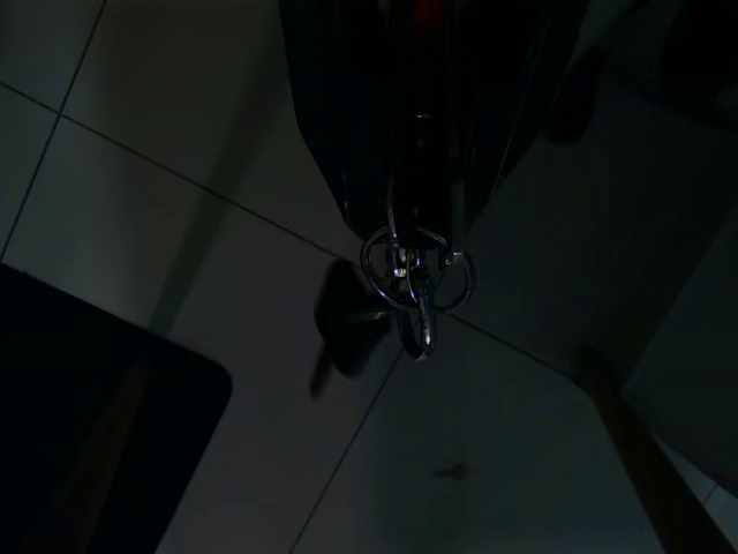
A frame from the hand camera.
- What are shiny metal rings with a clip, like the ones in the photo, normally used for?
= They are normally used to keep keys together and hook them onto something.
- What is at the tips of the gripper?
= Metal rings and a clip
- Could you tell me how far apart the pale tiled floor at pixel x=173, y=230 and the point at x=453, y=472 really are (centimeters)?
= 61.3
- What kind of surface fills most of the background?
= A tiled floor
